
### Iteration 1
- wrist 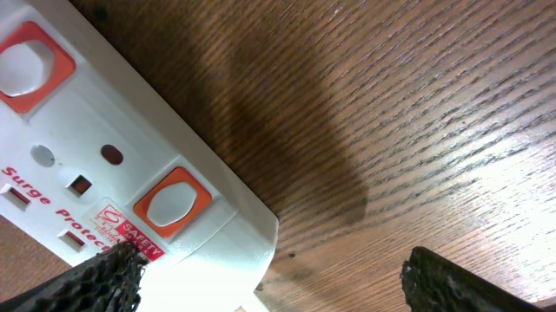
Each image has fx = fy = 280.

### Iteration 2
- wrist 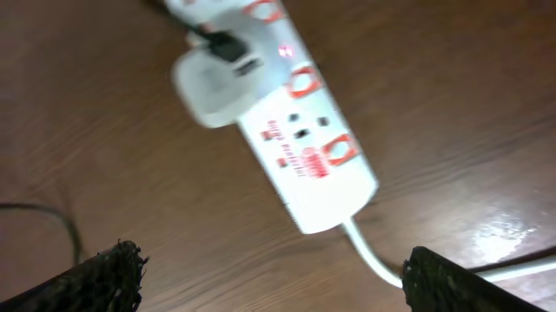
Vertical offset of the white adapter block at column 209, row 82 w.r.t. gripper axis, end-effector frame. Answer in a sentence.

The white adapter block at column 209, row 82 is 40 mm up.

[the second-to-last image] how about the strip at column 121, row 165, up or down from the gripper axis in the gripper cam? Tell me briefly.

Up, in its own frame.

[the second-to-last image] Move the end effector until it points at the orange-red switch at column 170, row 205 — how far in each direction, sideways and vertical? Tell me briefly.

33 mm to the left and 19 mm up.

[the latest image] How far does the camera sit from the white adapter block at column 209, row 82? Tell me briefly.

Roughly 170 mm.

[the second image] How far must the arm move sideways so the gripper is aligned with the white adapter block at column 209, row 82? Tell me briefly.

41 mm to the left, approximately.

